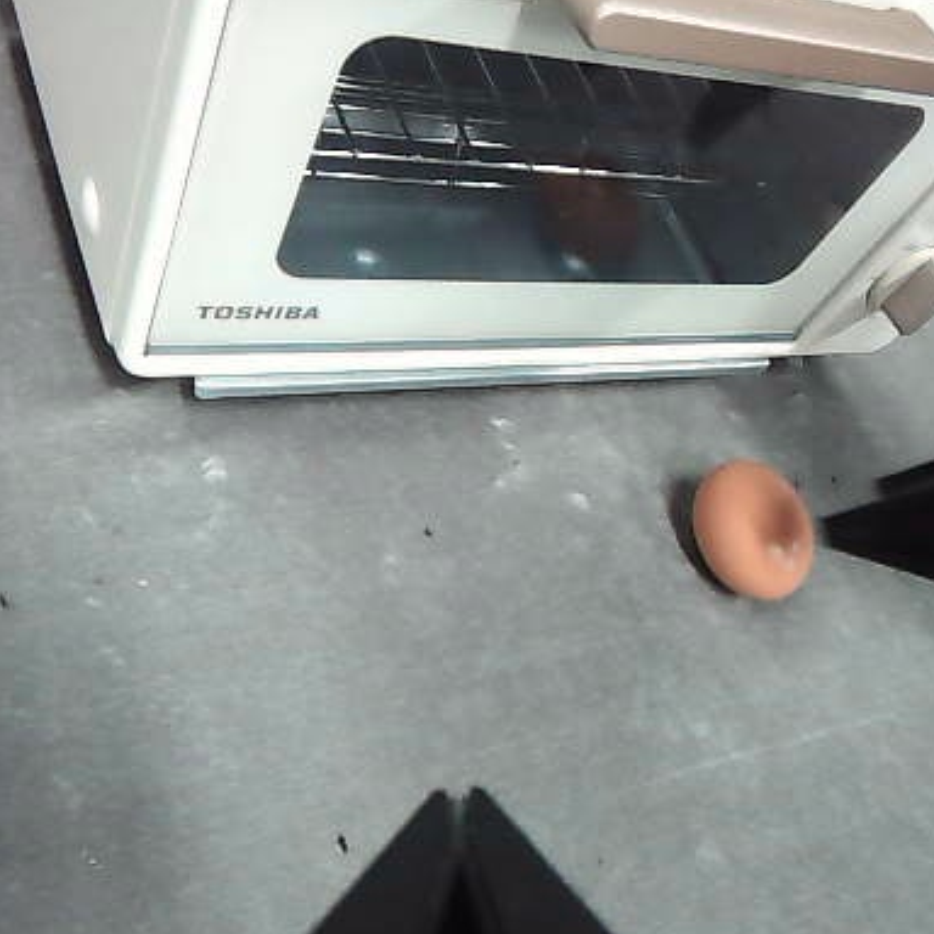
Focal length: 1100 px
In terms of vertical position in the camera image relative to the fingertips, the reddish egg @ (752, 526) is further up.
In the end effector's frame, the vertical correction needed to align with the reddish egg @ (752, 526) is 2.9 inches down.
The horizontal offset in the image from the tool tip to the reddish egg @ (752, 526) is 4.6 inches right.
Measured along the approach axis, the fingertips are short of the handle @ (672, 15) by 7.9 inches.
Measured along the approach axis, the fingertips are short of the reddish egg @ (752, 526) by 12.3 inches.
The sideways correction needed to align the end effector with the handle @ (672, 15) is 2.0 inches right.
